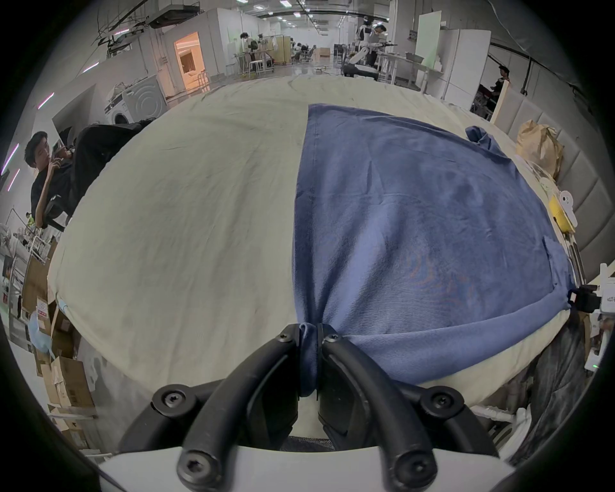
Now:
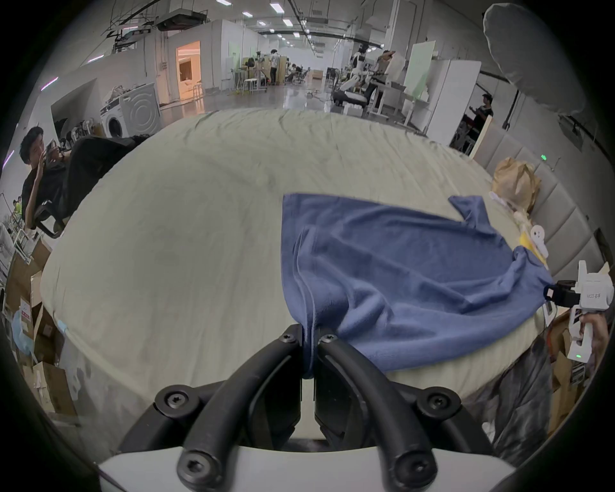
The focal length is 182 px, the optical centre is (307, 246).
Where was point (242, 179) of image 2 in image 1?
[251, 126]
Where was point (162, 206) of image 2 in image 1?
[167, 162]
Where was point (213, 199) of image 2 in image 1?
[220, 145]
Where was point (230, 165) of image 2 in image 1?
[239, 118]
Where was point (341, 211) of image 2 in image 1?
[363, 142]
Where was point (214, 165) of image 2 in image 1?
[221, 121]
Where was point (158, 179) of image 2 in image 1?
[164, 143]
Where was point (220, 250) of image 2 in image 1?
[224, 185]
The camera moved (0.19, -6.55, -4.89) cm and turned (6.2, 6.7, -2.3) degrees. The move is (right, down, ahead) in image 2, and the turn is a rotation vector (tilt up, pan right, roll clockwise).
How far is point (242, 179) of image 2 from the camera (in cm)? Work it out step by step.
Match in image 1: (251, 126)
Lens distortion: too large to triangulate
Depth: about 35.7 cm
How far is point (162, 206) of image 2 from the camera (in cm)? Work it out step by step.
Match in image 1: (167, 162)
Lens distortion: too large to triangulate
Depth: about 29.4 cm
